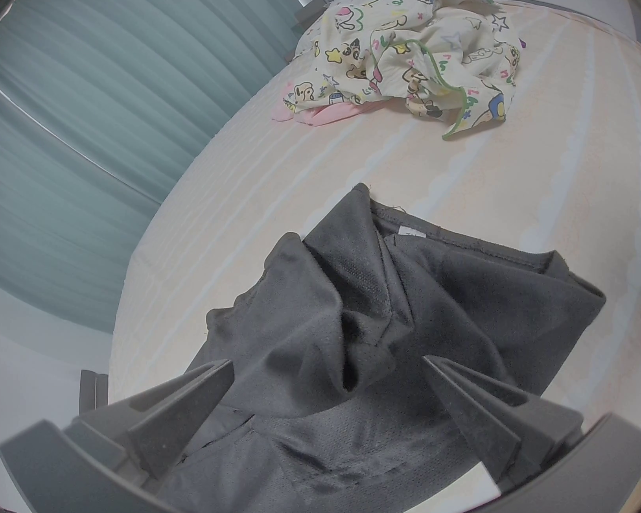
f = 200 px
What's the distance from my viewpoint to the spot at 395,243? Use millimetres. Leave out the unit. 135
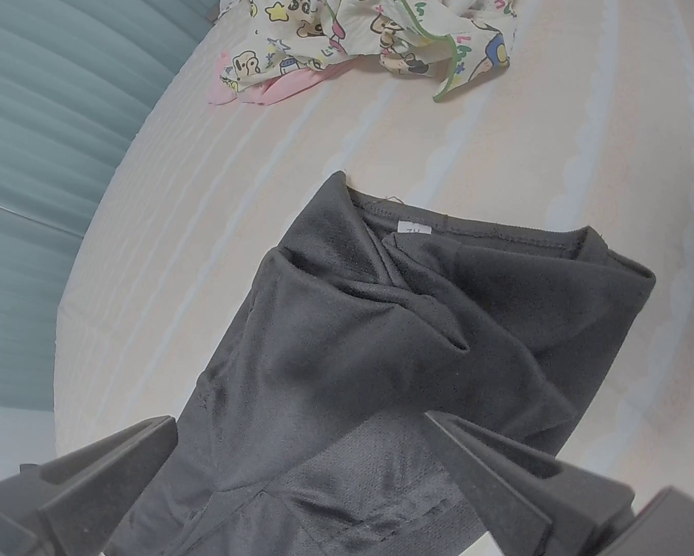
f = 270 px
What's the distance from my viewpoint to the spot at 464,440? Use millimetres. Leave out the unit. 70
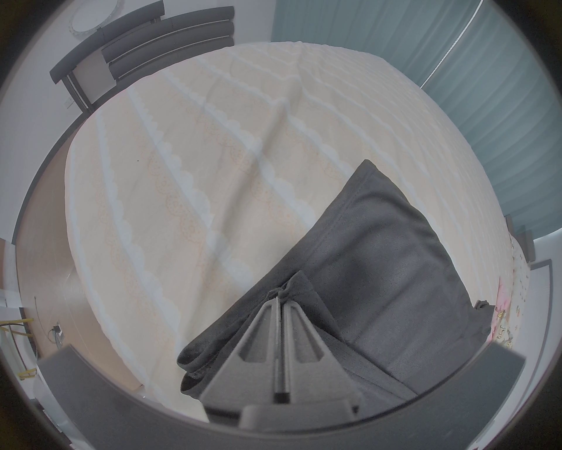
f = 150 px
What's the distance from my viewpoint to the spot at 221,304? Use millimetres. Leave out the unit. 104
